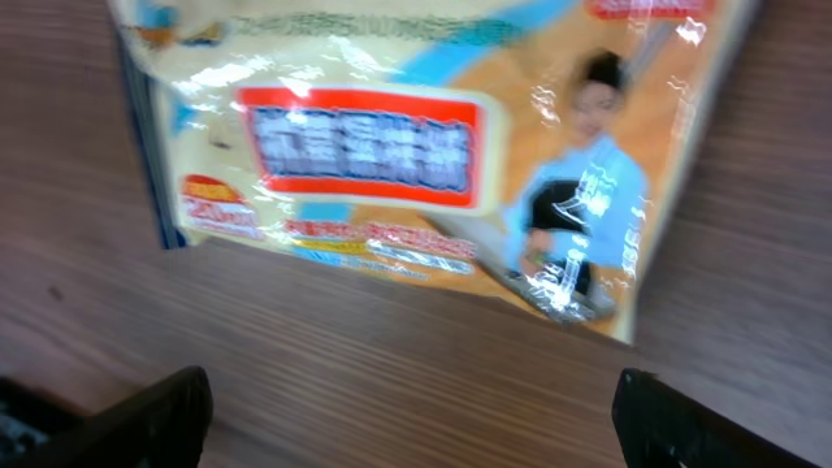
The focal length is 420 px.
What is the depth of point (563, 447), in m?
0.212
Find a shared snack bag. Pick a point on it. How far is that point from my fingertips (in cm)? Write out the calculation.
Where the fingertips would meet: pixel (411, 387), depth ~ 9.5 cm
Shared snack bag: pixel (437, 143), depth ~ 13.7 cm
Ahead = object depth - fingertip depth = 13.7 - 9.5 = 4.2 cm
Right of the fingertips ~ 0.8 cm
Down from the fingertips ~ -6.4 cm
Distance = sqrt(ahead**2 + right**2 + down**2) = sqrt(4.2**2 + 0.8**2 + (-6.4)**2) = 7.7 cm
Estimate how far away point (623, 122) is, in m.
0.121
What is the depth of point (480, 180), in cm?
14.1
